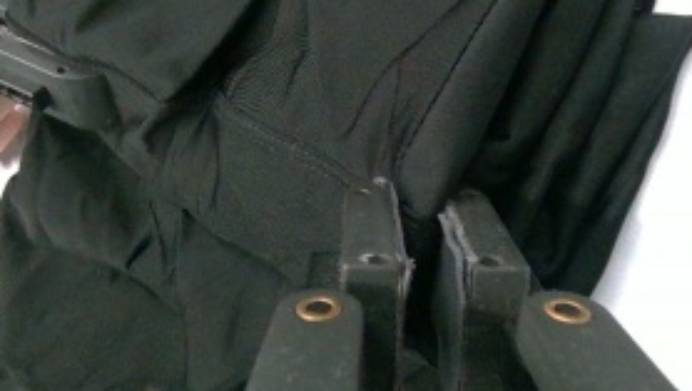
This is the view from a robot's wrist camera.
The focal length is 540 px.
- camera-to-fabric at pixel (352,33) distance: 120 mm
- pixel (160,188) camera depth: 163 mm
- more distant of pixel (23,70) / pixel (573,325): Pixel (23,70)
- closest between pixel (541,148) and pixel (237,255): Pixel (541,148)
